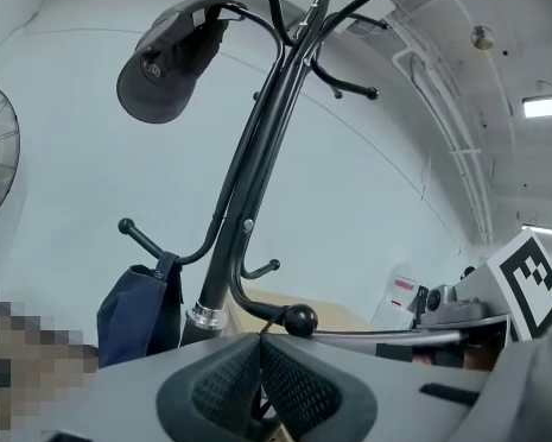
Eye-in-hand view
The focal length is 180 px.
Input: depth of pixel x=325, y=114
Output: 1.31 m
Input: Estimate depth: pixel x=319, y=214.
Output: 1.31 m
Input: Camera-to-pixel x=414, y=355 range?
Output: 0.07 m
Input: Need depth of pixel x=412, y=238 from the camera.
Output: 1.96 m
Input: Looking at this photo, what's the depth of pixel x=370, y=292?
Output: 1.66 m
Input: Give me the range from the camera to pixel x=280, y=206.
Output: 1.18 m
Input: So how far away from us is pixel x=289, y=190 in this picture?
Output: 1.20 m
